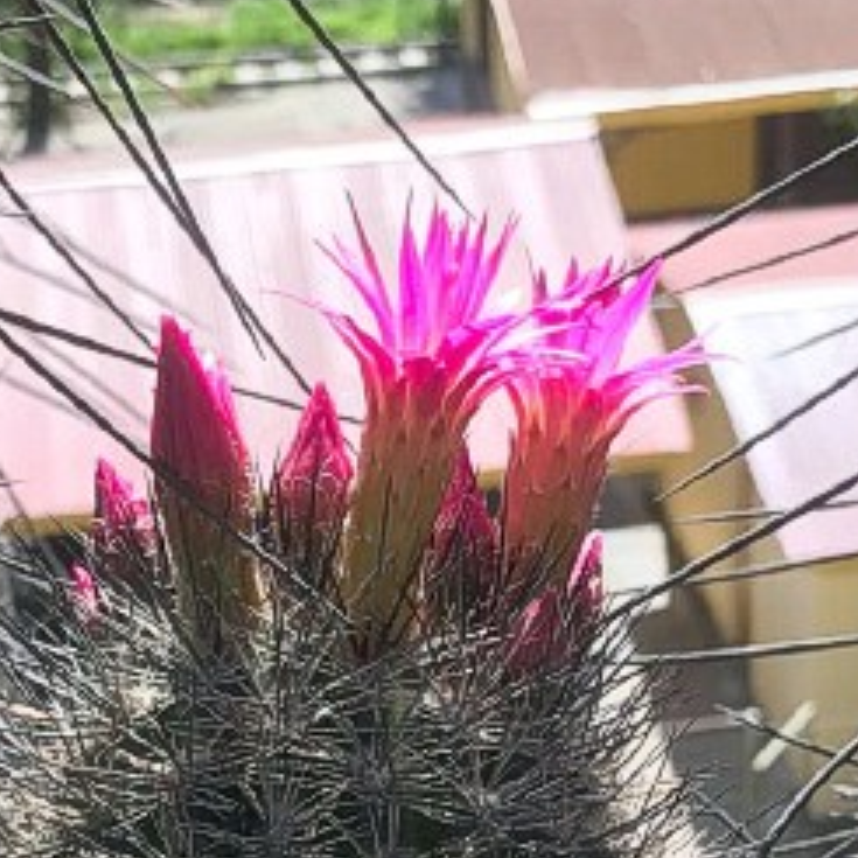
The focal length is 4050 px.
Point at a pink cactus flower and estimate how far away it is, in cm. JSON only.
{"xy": [418, 393], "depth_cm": 47.8}
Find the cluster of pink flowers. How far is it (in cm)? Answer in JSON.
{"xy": [404, 457], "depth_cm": 48.1}
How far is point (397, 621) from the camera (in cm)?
48.9
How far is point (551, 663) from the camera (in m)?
0.496
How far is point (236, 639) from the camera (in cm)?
48.8
